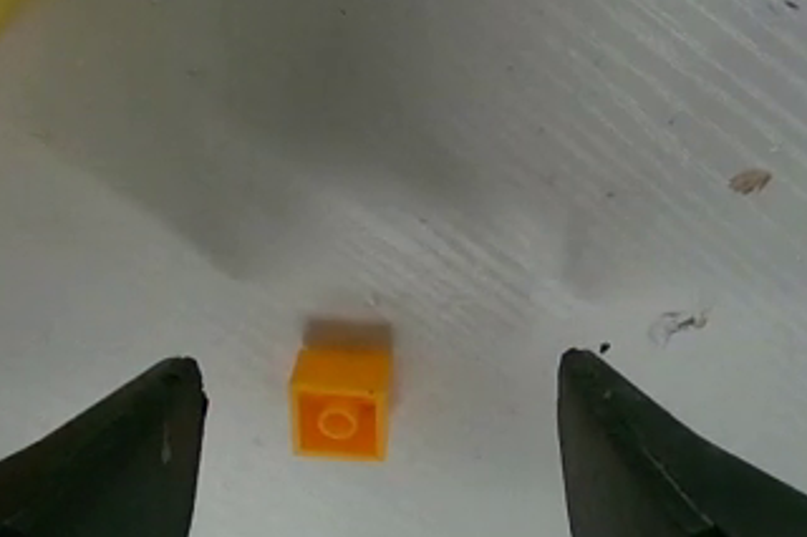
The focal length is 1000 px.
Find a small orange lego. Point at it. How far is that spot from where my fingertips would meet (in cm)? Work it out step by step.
Where the fingertips would meet: pixel (378, 375), depth ≈ 14.9 cm
Small orange lego: pixel (339, 384), depth ≈ 16.4 cm
Ahead = object depth - fingertip depth = 16.4 - 14.9 = 1.5 cm
Right of the fingertips ≈ -0.7 cm
Down from the fingertips ≈ 0.3 cm
Distance = √(ahead² + right² + down²) = √(1.5² + (-0.7)² + 0.3²) = 1.7 cm
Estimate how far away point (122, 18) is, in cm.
14.4
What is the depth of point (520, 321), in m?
0.166
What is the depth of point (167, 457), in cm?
12.7
